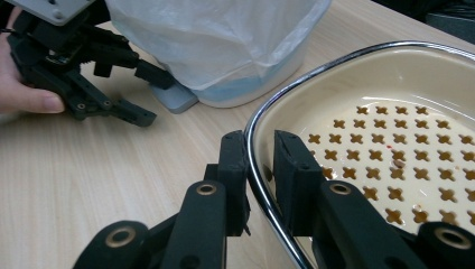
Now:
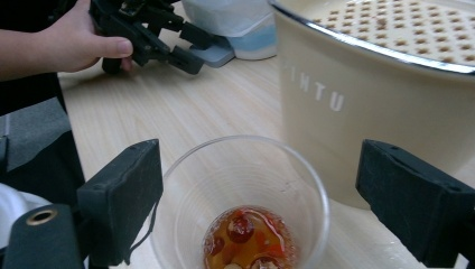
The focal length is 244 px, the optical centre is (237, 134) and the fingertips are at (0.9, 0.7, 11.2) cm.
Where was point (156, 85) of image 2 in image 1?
[104, 132]
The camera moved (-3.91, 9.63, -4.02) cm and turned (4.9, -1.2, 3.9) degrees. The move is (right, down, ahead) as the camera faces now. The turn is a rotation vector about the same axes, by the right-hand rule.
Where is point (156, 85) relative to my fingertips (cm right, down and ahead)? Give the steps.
Same point in image 1: (104, 132)
Lens distortion: small
Corrected for the turn = (104, 132) rotated by (-4.9, 1.2, -3.9) degrees = (111, 162)
Disparity in y = 162 - 85 = 77 px
Pixels from centre = 162 - 134 = 28 px
Depth = (focal length * move down - pixels from centre * move ahead) / disparity = (244 * 9.63 - 28 * (-4.02)) / 77 = (2349.72 - (-112.56)) / 77 = 2462.28 / 77 = 32.0 cm
Right of the camera = (x - centre x) * depth / focal length = (156 - 237) * 32.0 / 244 = -10.6 cm
Down from the camera = (y - centre y) * depth / focal length = (85 - 134) * 32.0 / 244 = -6.4 cm
From the fingertips = (right, down, depth) - fingertips = (-10.6, -6.4, 32.0) - (0.9, 0.7, 11.2) = (-11.5, -7.1, 20.8) cm
Would the fingertips close on that exact spot? no
